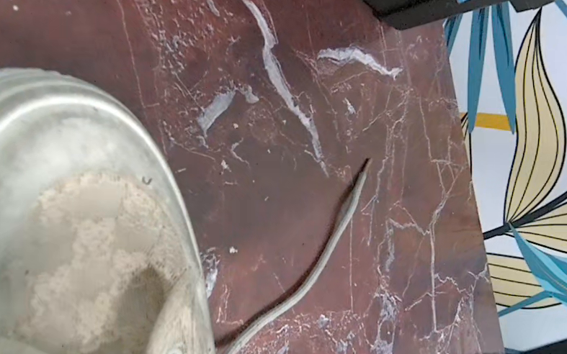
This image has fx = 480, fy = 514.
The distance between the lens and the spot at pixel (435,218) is 452 mm.
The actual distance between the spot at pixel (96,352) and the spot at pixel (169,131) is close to 105 mm.
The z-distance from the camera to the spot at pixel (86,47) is 187 mm.
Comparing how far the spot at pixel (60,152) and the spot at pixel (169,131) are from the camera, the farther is the spot at pixel (169,131).
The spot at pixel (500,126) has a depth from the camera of 583 mm.
